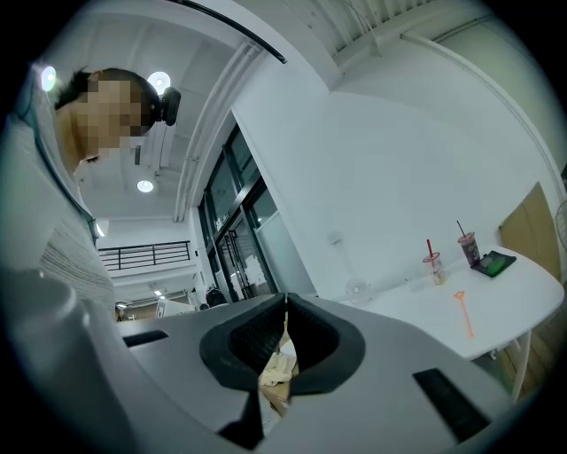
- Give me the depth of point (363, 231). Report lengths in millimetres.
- 890 mm
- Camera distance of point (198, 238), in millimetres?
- 4266 mm
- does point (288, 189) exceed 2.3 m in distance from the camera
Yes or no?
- no
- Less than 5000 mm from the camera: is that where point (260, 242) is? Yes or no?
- yes
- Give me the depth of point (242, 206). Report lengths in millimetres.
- 2429 mm
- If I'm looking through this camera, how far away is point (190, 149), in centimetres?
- 300.1 cm
